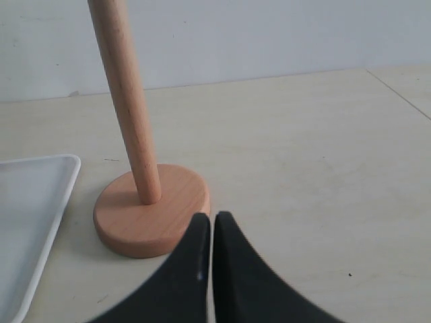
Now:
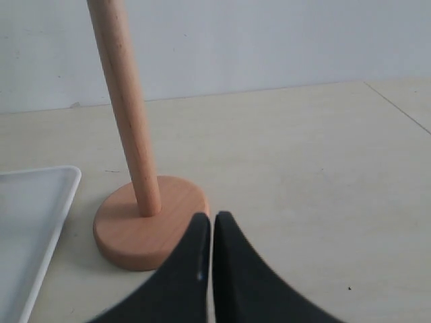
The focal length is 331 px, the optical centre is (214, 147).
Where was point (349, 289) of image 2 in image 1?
[350, 275]
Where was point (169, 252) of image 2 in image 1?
[169, 239]
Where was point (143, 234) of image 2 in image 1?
[144, 222]
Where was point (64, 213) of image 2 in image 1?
[64, 202]
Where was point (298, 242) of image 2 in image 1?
[298, 230]
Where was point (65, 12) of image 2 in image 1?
out of view
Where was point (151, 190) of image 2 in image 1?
[151, 179]
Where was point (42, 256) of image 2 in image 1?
[43, 244]
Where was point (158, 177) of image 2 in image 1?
[158, 166]
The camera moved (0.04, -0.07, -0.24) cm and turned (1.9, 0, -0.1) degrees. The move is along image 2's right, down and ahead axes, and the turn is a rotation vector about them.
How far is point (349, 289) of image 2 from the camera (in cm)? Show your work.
Same point in image 1: (350, 275)
Lens distortion: small
With the camera's turn undone = (350, 275) rotated by (-1.9, 0, 0.1) degrees = (352, 288)
Parallax in x = 352 - 349 = 3 px, too small to triangulate
Depth: about 30.0 cm
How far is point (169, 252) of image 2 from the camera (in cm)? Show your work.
Same point in image 1: (169, 239)
Lens distortion: small
With the camera's turn undone = (169, 239) rotated by (-1.9, 0, 0.1) degrees = (168, 251)
Parallax in x = 168 - 169 = -1 px, too small to triangulate
Depth: about 32.3 cm
